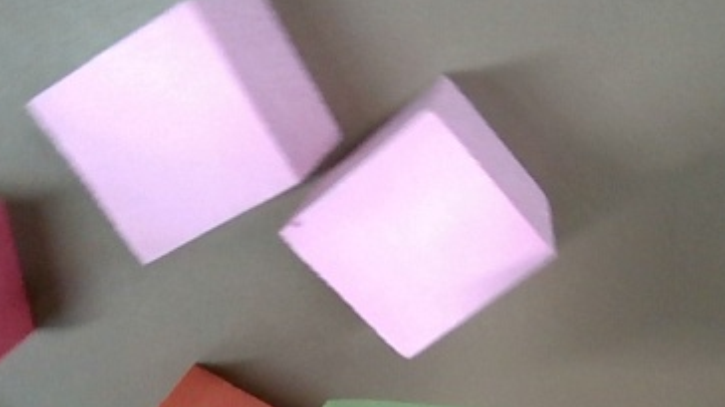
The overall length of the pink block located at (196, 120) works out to 8 cm.
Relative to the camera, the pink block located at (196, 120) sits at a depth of 23 cm.
